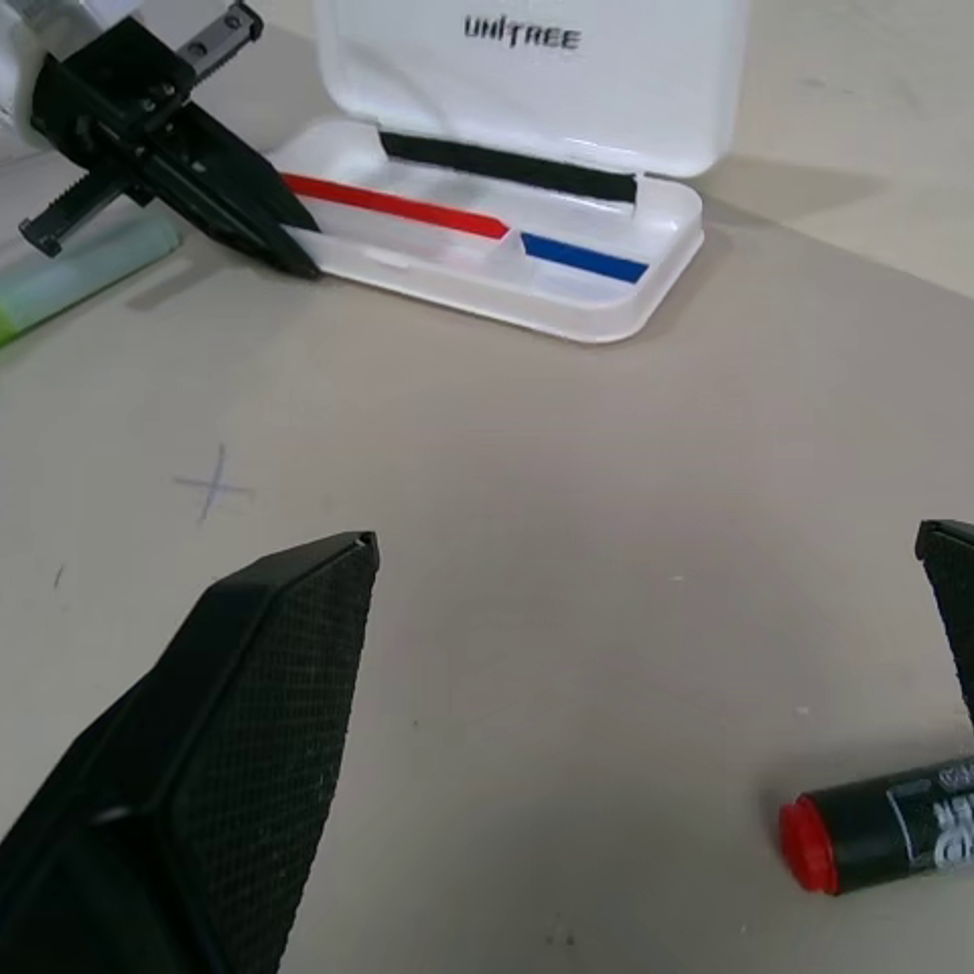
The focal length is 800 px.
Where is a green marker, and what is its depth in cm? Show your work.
Position in the image: (31, 293)
Endpoints: (36, 256), (66, 310)
Size in pixels = √((66 − 36)² + (310 − 256)²) = 62 px
Real size ≈ 2.4 cm
Depth = focal length × real size / size in pixels = 800 × 2.4 / 62 = 31.0 cm
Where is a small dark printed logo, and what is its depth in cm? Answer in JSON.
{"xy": [518, 35], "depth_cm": 31.8}
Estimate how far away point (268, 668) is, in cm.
7.0
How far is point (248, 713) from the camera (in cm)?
6.6
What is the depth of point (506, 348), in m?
0.29
